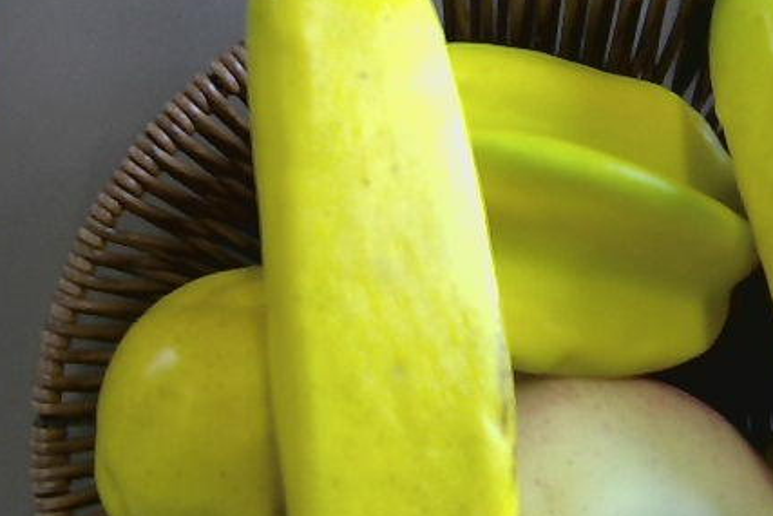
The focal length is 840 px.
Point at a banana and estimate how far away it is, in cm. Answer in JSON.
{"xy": [391, 388], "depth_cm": 12.7}
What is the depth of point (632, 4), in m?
0.19
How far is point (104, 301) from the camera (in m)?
0.21
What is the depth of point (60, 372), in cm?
20.2
